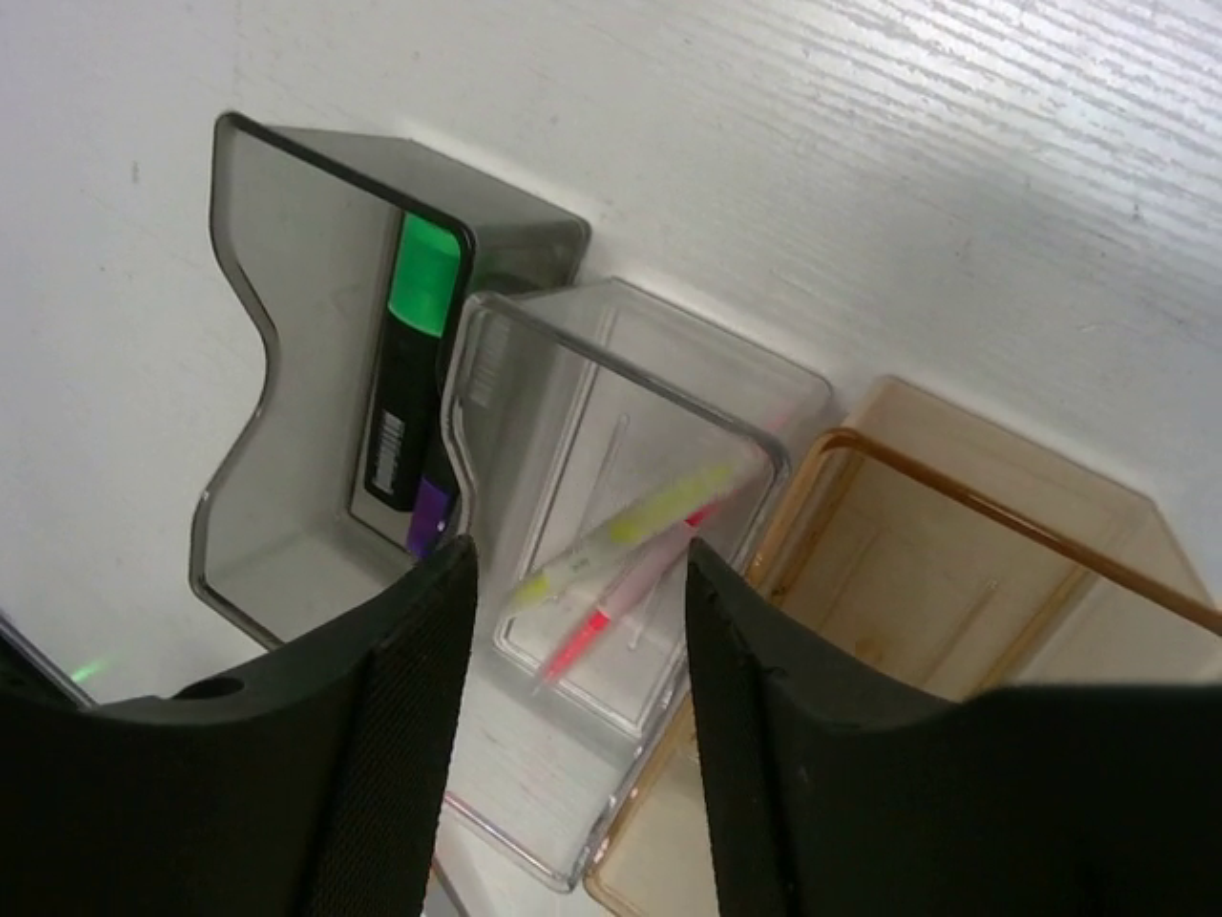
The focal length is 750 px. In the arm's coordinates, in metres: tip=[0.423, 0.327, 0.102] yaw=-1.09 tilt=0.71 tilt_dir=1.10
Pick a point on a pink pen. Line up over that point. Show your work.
Pink pen: at (611, 616)
Going straight down, the gripper lands at: (719, 445)
Offset right in the picture ≈ -0.036 m
Offset up in the picture ≈ -0.068 m
Picture right, in the arm's axes = (cos(yaw), sin(yaw)) = (cos(-1.09), sin(-1.09)) = (0.462, -0.887)
Picture up, in the arm's axes = (-sin(yaw), cos(yaw)) = (0.887, 0.462)
Move = offset right × picture right + offset up × picture up = -0.036 × (0.462, -0.887) + (-0.068) × (0.887, 0.462) = (-0.077, 0.001) m
Goal = tip + move = (0.423, 0.327) + (-0.077, 0.001) = (0.346, 0.328) m
Length of the move = √((-0.077)² + 0.001²) = 0.077 m
Lined up already (within 0.02 m)? 0.077 ≥ 0.02, so no
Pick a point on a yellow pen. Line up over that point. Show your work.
Yellow pen: at (631, 526)
Going straight down, the gripper lands at: (719, 445)
Offset right in the picture ≈ -0.029 m
Offset up in the picture ≈ -0.032 m
Picture right, in the arm's axes = (cos(yaw), sin(yaw)) = (cos(-1.09), sin(-1.09)) = (0.462, -0.887)
Picture up, in the arm's axes = (-sin(yaw), cos(yaw)) = (0.887, 0.462)
Move = offset right × picture right + offset up × picture up = -0.029 × (0.462, -0.887) + (-0.032) × (0.887, 0.462) = (-0.042, 0.011) m
Goal = tip + move = (0.423, 0.327) + (-0.042, 0.011) = (0.381, 0.338) m
Length of the move = √((-0.042)² + 0.011²) = 0.043 m
Lined up already (within 0.02 m)? 0.043 ≥ 0.02, so no
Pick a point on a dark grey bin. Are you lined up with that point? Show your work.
Dark grey bin: at (287, 249)
Going straight down, the gripper lands at: (719, 445)
Offset right in the picture ≈ -0.118 m
Offset up in the picture ≈ 0.054 m
Picture right, in the arm's axes = (cos(yaw), sin(yaw)) = (cos(-1.09), sin(-1.09)) = (0.462, -0.887)
Picture up, in the arm's axes = (-sin(yaw), cos(yaw)) = (0.887, 0.462)
Move = offset right × picture right + offset up × picture up = -0.118 × (0.462, -0.887) + 0.054 × (0.887, 0.462) = (-0.007, 0.130) m
Goal = tip + move = (0.423, 0.327) + (-0.007, 0.130) = (0.416, 0.457) m
Length of the move = √((-0.007)² + 0.130²) = 0.130 m
Lined up (within 0.02 m)? 0.130 ≥ 0.02, so no
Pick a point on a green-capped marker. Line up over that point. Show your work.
Green-capped marker: at (424, 277)
Going straight down, the gripper lands at: (719, 445)
Offset right in the picture ≈ -0.090 m
Offset up in the picture ≈ 0.045 m
Picture right, in the arm's axes = (cos(yaw), sin(yaw)) = (cos(-1.09), sin(-1.09)) = (0.462, -0.887)
Picture up, in the arm's axes = (-sin(yaw), cos(yaw)) = (0.887, 0.462)
Move = offset right × picture right + offset up × picture up = -0.090 × (0.462, -0.887) + 0.045 × (0.887, 0.462) = (-0.002, 0.101) m
Goal = tip + move = (0.423, 0.327) + (-0.002, 0.101) = (0.421, 0.428) m
Length of the move = √((-0.002)² + 0.101²) = 0.101 m
Lined up already (within 0.02 m)? 0.101 ≥ 0.02, so no
